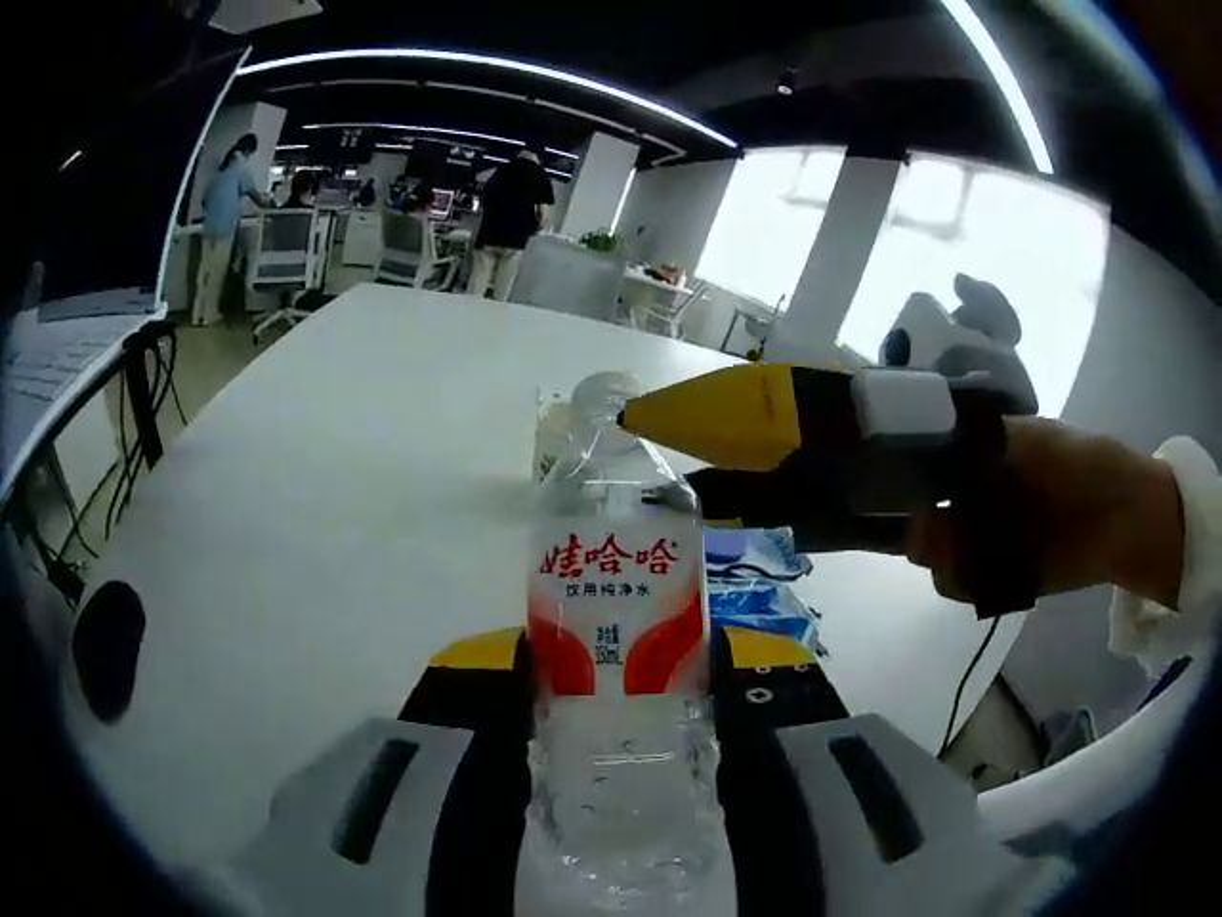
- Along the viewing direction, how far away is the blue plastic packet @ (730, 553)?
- Roughly 36 cm
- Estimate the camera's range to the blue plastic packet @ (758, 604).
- Roughly 28 cm
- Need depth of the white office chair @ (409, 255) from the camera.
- Roughly 221 cm
